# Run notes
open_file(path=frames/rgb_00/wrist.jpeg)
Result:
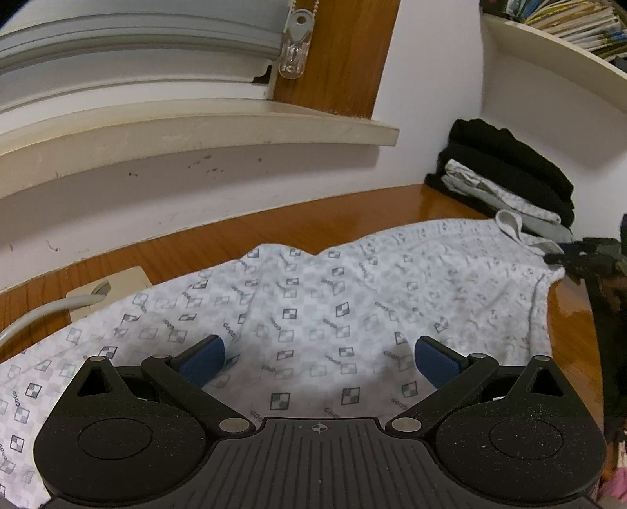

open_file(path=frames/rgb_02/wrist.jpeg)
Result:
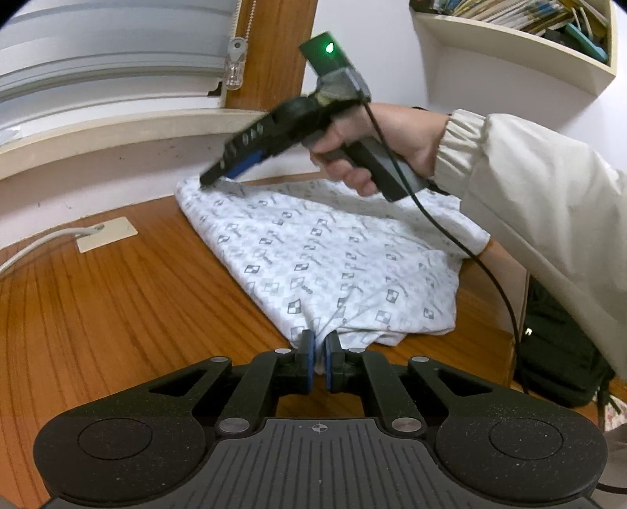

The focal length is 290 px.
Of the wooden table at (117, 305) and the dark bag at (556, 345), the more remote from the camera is the dark bag.
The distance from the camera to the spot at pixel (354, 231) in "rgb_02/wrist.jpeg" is 11.4 in.
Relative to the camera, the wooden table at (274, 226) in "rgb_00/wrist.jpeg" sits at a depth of 11.4 in.
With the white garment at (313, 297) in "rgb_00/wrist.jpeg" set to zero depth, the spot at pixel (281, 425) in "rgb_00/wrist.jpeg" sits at -5.3 in.
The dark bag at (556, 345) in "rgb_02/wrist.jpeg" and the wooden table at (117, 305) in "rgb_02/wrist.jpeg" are 30.8 in apart.
